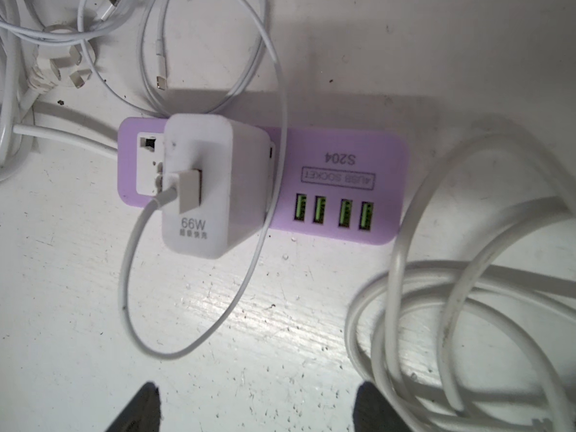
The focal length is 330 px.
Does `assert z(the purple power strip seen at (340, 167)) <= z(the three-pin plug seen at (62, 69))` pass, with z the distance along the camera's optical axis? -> yes
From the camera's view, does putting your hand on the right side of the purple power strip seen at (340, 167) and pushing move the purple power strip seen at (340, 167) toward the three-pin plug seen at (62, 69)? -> yes
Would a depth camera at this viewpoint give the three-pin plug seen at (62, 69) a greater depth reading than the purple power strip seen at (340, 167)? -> yes
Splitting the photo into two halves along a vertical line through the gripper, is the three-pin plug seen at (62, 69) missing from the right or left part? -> right
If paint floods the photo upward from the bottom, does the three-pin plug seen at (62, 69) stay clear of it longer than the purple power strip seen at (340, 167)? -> yes
